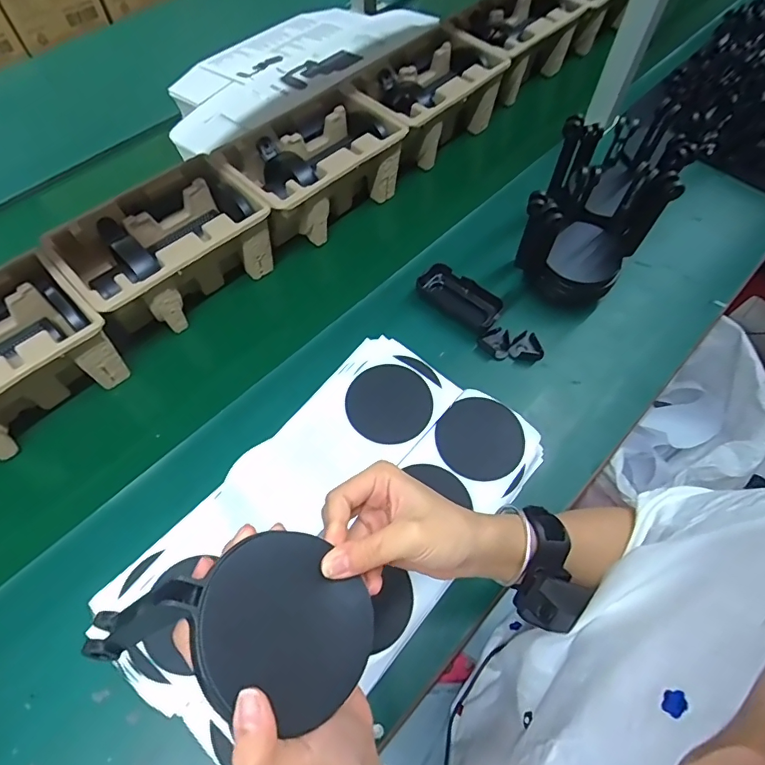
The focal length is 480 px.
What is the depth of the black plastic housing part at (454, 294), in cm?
60.7
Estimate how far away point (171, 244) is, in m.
0.543
